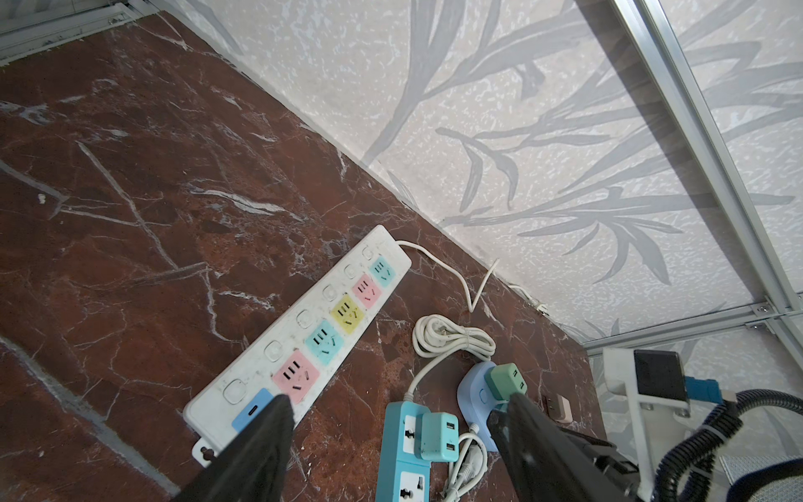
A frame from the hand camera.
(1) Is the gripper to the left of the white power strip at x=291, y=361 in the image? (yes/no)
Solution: No
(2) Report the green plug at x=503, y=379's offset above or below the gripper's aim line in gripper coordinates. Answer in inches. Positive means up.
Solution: -10.2
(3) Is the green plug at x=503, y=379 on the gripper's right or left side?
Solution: right
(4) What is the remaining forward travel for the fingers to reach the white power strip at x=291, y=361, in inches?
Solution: 5.5
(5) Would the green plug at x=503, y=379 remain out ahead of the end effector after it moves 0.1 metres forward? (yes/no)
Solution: Yes
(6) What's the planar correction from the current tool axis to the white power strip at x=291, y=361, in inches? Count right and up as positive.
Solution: [-4.1, -5.0]
